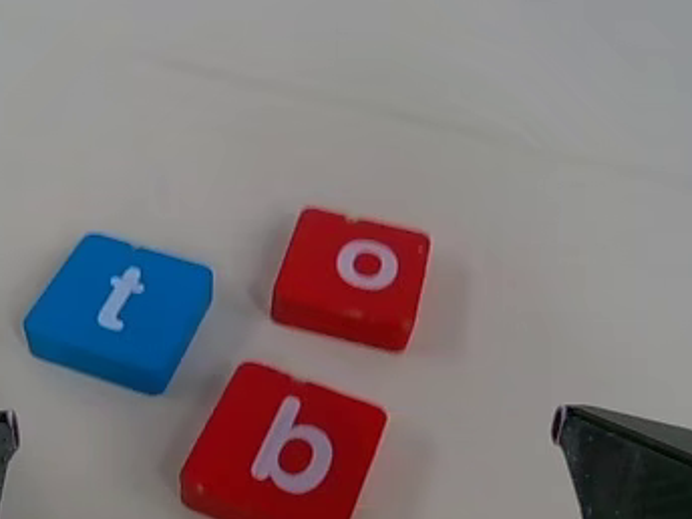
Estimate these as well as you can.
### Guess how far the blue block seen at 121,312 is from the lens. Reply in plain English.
The blue block seen at 121,312 appears at a camera distance of 160 millimetres.

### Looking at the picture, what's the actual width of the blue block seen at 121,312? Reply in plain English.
The blue block seen at 121,312 is roughly 32 millimetres across.

